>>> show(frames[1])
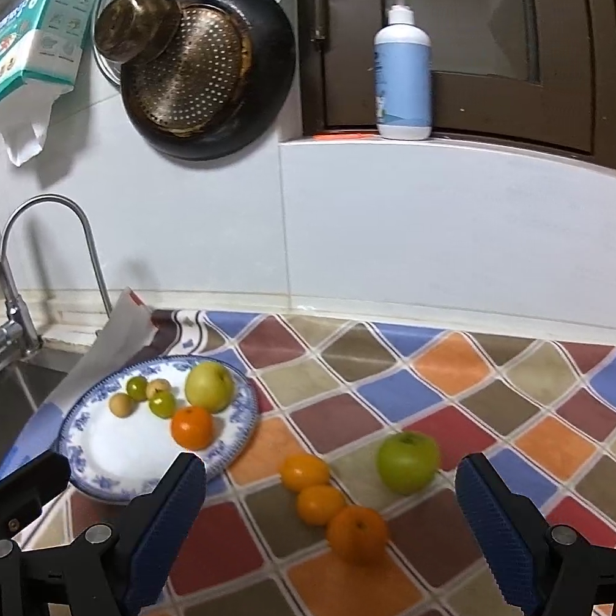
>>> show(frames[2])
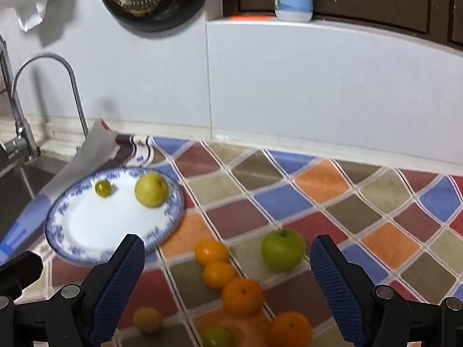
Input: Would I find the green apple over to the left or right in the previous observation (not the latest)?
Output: right
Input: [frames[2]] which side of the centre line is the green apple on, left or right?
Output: left
